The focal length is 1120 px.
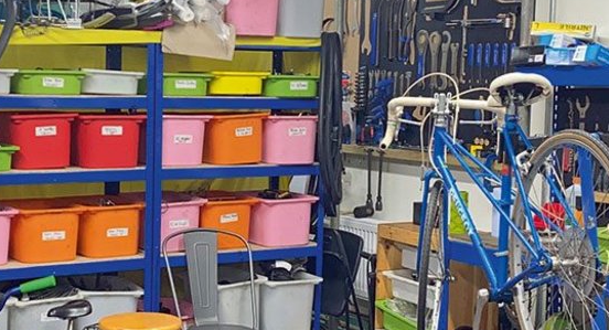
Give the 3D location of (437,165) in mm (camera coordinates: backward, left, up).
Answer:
(-4028, -470, -1)

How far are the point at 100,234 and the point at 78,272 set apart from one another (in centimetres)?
21

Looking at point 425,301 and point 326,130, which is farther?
point 326,130

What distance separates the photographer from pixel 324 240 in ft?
19.8

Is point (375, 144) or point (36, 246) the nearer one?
point (36, 246)

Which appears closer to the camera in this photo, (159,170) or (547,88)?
(547,88)

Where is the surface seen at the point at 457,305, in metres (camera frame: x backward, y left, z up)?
(-4.91, -0.66, -0.61)

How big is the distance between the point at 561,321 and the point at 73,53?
8.80 feet

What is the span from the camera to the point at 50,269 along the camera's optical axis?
501 cm

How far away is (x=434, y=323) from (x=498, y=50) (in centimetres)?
150

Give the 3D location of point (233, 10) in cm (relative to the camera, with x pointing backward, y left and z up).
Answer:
(-550, 35, 76)

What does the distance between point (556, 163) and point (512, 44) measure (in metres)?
1.16

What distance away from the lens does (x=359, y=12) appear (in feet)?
21.1

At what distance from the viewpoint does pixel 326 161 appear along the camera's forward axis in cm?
579

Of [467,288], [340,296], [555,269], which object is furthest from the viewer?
[340,296]

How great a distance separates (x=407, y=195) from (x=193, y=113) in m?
1.33

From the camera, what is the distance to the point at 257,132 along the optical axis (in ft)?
18.6

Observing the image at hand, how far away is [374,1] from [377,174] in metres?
0.97

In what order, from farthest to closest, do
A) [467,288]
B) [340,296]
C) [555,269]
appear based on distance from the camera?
[340,296] → [467,288] → [555,269]

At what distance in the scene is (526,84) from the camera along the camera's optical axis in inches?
151

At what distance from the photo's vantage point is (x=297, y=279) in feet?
18.8

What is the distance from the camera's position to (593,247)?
11.8ft

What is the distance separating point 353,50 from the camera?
648 centimetres
